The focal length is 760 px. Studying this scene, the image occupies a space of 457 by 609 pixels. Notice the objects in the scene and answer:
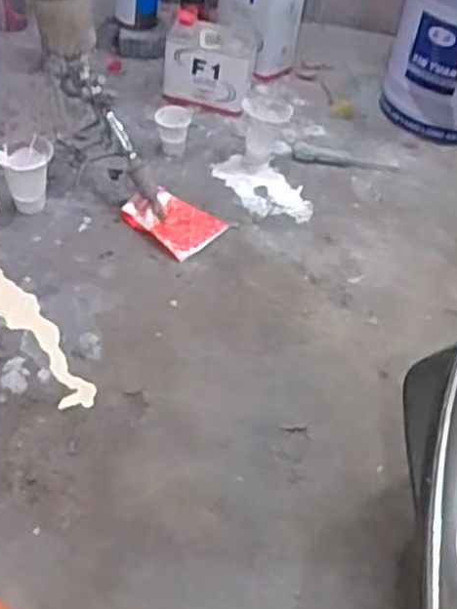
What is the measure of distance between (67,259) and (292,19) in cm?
85.3

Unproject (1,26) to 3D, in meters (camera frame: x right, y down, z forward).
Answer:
(-0.504, -0.618, 1.734)

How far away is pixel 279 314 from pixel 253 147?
41.4 centimetres

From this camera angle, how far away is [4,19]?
1.720 meters

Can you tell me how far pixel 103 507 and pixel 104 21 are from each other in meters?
1.229

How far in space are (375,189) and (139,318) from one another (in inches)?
23.81

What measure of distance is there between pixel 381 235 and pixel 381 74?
724 mm

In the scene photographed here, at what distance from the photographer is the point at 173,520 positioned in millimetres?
953

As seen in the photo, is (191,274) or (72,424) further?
(191,274)

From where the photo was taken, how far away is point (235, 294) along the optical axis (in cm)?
126.1

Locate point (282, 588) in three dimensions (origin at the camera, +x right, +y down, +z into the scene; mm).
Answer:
(64, 338, 897)

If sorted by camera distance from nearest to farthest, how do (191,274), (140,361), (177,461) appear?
(177,461)
(140,361)
(191,274)

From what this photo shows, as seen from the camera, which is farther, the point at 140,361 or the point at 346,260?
the point at 346,260

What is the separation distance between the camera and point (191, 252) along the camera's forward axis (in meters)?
1.306

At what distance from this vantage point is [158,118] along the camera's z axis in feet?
4.751

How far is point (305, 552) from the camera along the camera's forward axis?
3.076ft

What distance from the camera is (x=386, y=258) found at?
4.523 ft

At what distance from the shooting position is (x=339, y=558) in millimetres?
928

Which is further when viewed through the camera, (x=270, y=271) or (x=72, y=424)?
(x=270, y=271)

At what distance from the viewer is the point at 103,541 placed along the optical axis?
924 millimetres

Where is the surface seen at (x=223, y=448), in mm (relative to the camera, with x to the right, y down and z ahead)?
(-7, 196, 1036)

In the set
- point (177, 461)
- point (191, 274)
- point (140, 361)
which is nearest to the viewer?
point (177, 461)

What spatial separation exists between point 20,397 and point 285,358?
1.291 feet
